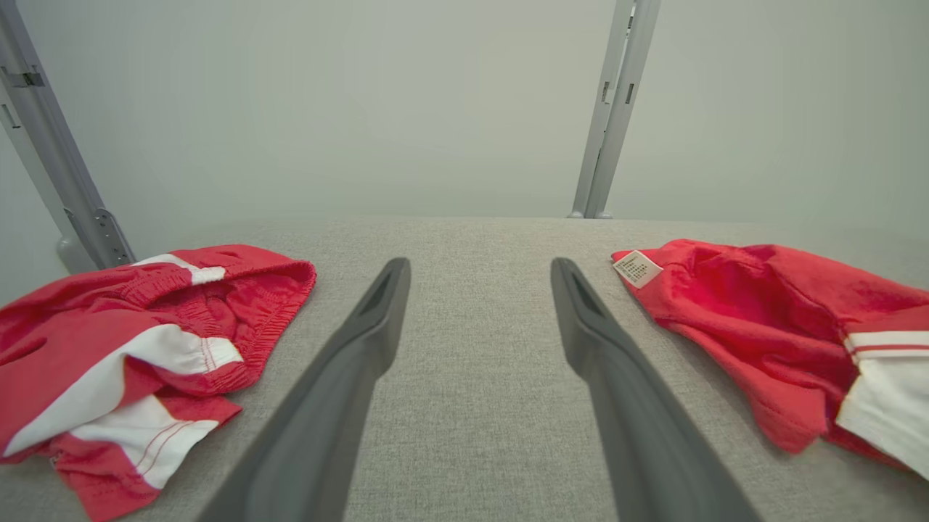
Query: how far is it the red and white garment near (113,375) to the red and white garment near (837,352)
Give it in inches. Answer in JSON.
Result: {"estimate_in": 15.6}
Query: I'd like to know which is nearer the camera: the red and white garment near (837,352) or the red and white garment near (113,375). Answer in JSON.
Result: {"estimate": "red and white garment near (113,375)"}
